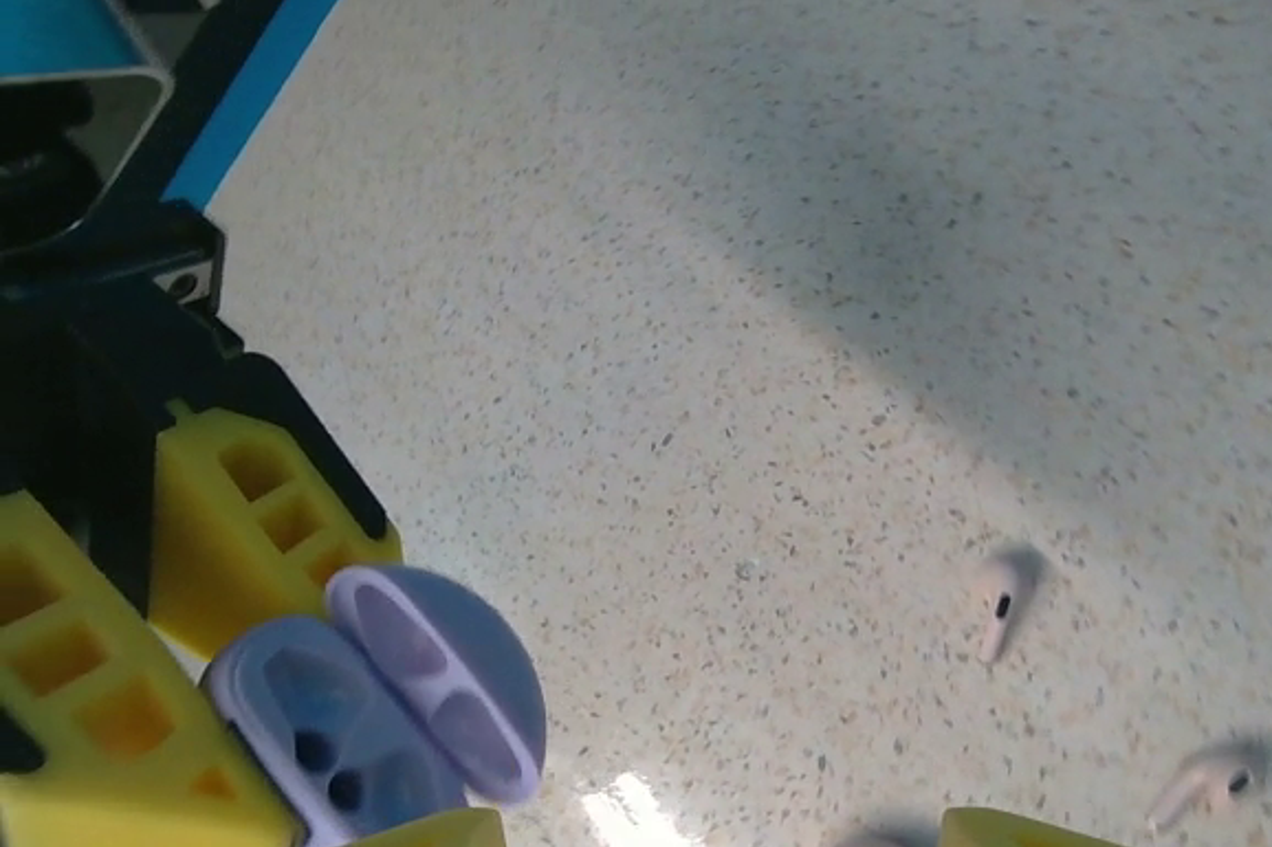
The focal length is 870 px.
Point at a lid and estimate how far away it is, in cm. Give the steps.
Location: (452, 658)
Edge pixels: (377, 567), (540, 771)
Apparent size = sqrt((540 - 377)^2 + (771 - 567)^2) = 261 px
Actual size ≈ 4.1 cm
Depth = focal length * actual size / apparent size = 870 * 4.1 / 261 = 13.7 cm
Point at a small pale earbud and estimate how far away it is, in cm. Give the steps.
Location: (1215, 775)
Edge pixels: (1152, 810), (1260, 756)
Apparent size = sqrt((1260 - 1152)^2 + (810 - 756)^2) = 121 px
Actual size ≈ 3.2 cm
Depth = focal length * actual size / apparent size = 870 * 3.2 / 121 = 23.0 cm
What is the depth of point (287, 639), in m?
0.132
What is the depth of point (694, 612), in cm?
32.0
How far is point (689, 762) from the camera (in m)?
0.309
